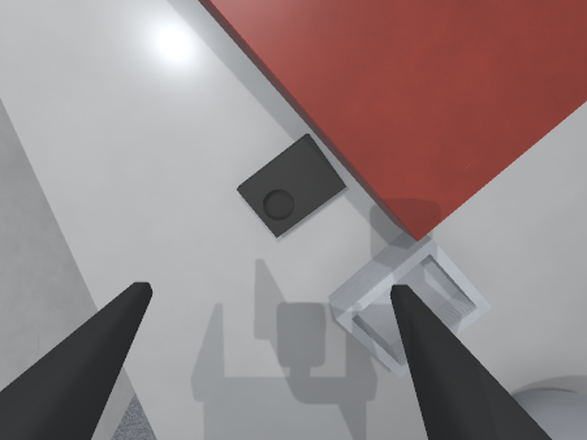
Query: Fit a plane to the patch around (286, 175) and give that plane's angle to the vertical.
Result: 90°
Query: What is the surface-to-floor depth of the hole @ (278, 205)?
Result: 0.9 centimeters
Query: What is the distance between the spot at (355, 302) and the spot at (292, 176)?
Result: 10.3 centimeters
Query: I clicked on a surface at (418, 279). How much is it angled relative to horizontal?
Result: 0°
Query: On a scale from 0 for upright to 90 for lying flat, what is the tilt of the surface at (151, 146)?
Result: 90°
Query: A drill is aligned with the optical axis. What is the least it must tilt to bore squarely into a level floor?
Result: 18°
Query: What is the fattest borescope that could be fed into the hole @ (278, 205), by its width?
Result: 2.3 centimeters
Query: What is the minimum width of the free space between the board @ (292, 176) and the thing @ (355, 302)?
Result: 6.5 centimeters
